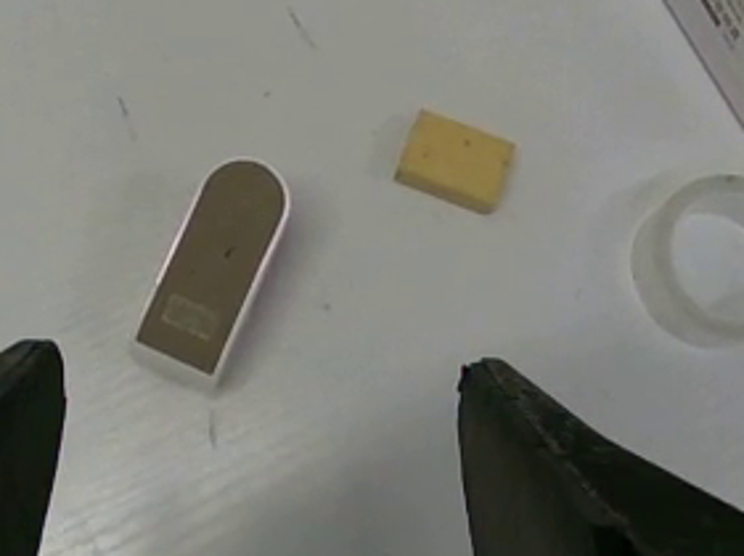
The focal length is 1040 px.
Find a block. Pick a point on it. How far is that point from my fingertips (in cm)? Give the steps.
Where the fingertips would meet: pixel (254, 375), depth ≈ 14.9 cm
Block: pixel (451, 162), depth ≈ 32.0 cm
Ahead = object depth − fingertip depth = 32.0 − 14.9 = 17.1 cm
Right of the fingertips ≈ 5.4 cm
Down from the fingertips ≈ -4.6 cm
Straight-line distance = √(ahead² + right² + down²) = √(17.1² + 5.4² + (-4.6)²) = 18.5 cm
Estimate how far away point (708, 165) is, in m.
0.34
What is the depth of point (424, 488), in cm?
30.5
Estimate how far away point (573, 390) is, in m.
0.31
